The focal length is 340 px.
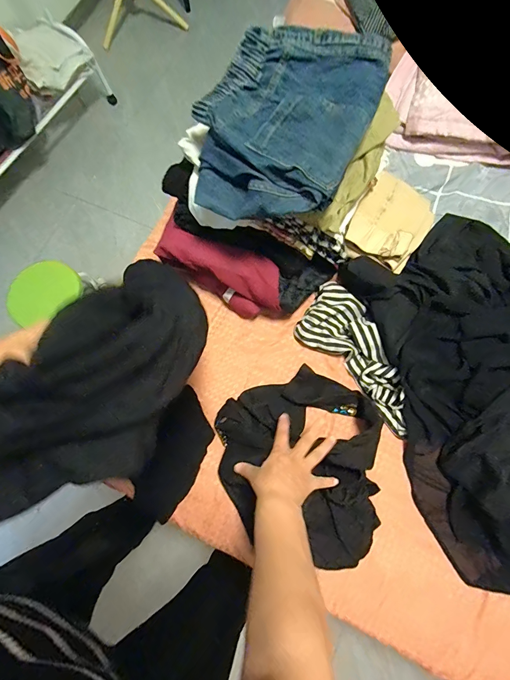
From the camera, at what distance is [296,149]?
0.522 metres

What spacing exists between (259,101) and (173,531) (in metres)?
1.155

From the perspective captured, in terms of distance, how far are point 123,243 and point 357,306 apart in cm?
124.8

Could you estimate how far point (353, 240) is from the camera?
0.678m

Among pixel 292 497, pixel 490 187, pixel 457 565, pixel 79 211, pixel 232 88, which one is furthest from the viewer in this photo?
pixel 79 211

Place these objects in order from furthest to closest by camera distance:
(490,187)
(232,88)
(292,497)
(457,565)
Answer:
(490,187), (457,565), (232,88), (292,497)

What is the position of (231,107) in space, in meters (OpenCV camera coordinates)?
(-0.036, -0.360, 0.529)

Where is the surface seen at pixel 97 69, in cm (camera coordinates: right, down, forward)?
(-67.4, -115.8, 146.5)

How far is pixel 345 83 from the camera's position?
53.9 cm

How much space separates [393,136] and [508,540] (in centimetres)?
87.1

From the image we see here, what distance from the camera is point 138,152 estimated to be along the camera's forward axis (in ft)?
5.126

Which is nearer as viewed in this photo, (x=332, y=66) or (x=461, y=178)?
(x=332, y=66)

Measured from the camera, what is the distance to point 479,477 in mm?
587

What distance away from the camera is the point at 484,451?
0.591 m

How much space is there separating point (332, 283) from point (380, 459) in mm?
367

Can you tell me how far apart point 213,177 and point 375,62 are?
0.308 meters

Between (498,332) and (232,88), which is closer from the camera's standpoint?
(232,88)

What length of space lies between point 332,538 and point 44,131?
1.842 m

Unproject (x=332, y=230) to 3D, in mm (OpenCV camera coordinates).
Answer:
(132, -189, 587)

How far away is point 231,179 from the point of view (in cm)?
54.0

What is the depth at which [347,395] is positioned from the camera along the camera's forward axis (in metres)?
0.658

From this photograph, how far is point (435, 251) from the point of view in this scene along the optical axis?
0.736m

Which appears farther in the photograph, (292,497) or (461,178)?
(461,178)
